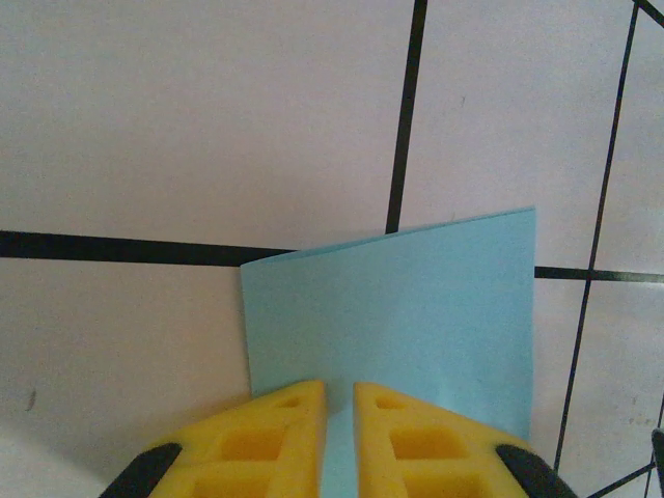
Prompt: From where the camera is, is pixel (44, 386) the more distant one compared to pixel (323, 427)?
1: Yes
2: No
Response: 2: No

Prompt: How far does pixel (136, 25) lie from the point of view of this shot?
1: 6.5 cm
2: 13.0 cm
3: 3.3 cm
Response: 1: 6.5 cm

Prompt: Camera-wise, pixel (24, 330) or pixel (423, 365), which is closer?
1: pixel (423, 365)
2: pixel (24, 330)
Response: 2: pixel (24, 330)

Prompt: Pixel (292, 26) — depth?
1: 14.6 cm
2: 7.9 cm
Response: 2: 7.9 cm

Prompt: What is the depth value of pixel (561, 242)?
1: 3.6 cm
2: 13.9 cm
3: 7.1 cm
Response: 2: 13.9 cm

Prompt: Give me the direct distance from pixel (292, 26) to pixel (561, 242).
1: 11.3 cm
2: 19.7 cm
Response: 1: 11.3 cm

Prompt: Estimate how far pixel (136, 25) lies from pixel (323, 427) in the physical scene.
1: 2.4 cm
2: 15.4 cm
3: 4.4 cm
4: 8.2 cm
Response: 4: 8.2 cm

